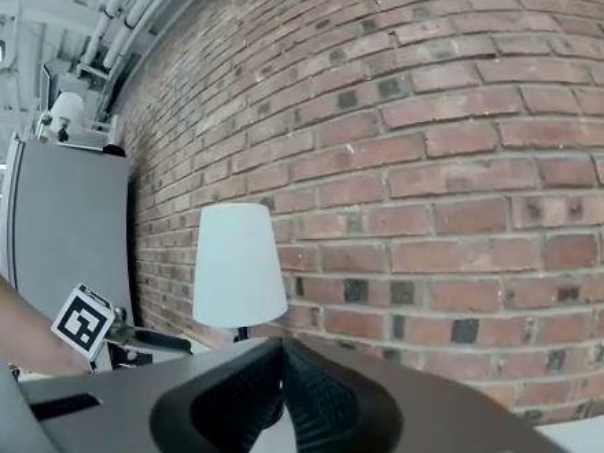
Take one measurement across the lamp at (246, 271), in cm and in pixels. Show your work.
Physical span ≈ 13.2 cm
Edge pixels: (195, 271), (279, 271)
Span in the image = 279 − 195 = 84 px
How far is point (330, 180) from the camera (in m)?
0.370
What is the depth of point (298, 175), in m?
0.406
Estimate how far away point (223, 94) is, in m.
0.551
